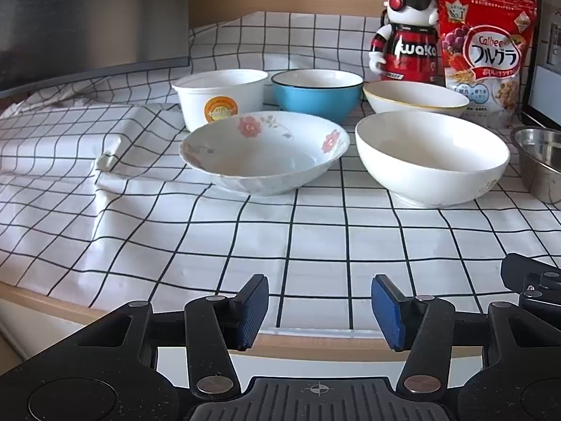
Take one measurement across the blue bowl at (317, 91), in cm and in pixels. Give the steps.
True size ~ 12.8 cm
Edges: (271, 85), (359, 100)
Size in pixels = sqrt((359 - 271)**2 + (100 - 85)**2) = 89 px
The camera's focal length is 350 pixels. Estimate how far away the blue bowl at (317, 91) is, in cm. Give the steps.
Depth = focal length * true size / size in pixels = 350 * 12.8 / 89 = 50.3 cm
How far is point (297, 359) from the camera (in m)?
0.213
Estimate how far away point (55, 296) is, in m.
0.224
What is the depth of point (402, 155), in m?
0.400
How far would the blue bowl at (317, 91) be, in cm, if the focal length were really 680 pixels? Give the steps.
Depth = focal length * true size / size in pixels = 680 * 12.8 / 89 = 97.8 cm
